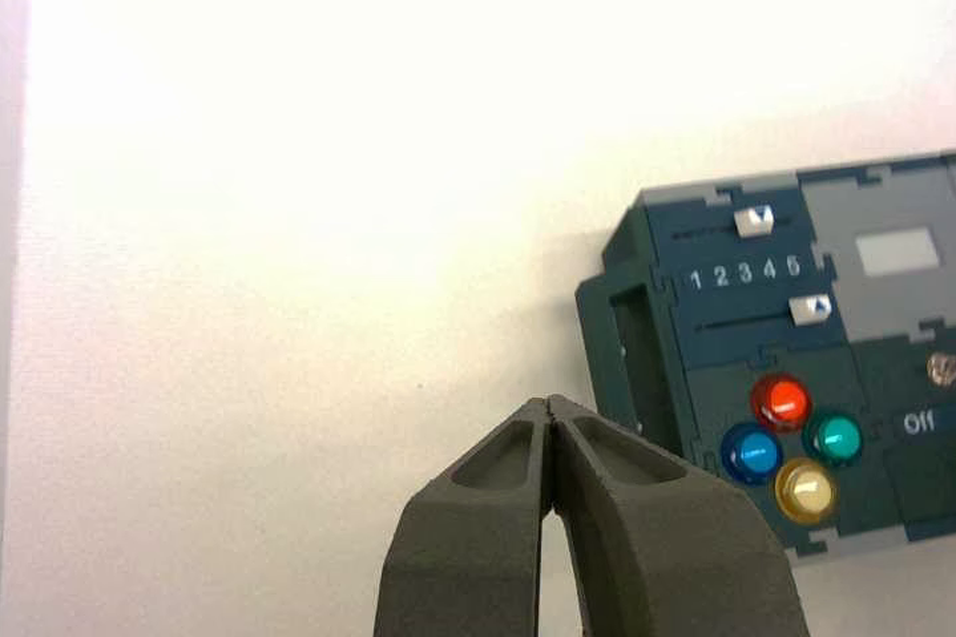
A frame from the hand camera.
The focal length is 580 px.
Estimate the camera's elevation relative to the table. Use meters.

0.392 metres.

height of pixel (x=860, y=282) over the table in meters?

0.085 metres.

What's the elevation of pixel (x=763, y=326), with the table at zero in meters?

0.086 metres.

